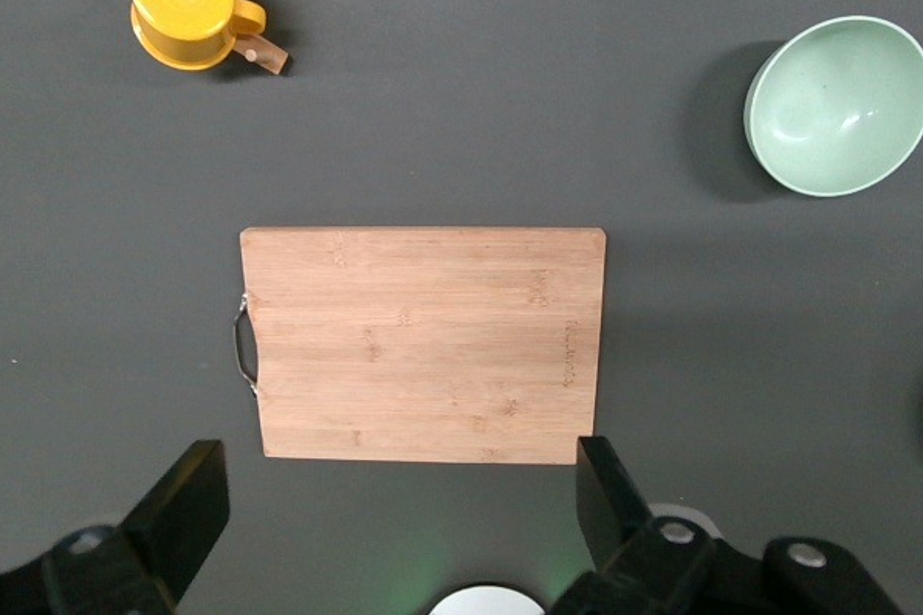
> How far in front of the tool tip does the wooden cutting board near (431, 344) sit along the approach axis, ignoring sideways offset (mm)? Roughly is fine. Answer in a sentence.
In the gripper's forward direction, the gap from the tips to the wooden cutting board measures 403 mm.
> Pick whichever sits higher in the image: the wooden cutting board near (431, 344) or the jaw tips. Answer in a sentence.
The wooden cutting board near (431, 344) is higher in the image.
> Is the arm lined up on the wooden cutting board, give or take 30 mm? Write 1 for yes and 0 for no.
0
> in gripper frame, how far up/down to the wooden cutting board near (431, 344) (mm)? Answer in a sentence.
The up/down offset of the wooden cutting board near (431, 344) from the tool axis, in the gripper's own frame, is 63 mm down.
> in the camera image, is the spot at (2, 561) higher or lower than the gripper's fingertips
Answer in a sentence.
In the camera image, the spot at (2, 561) appears lower than the gripper's fingertips.
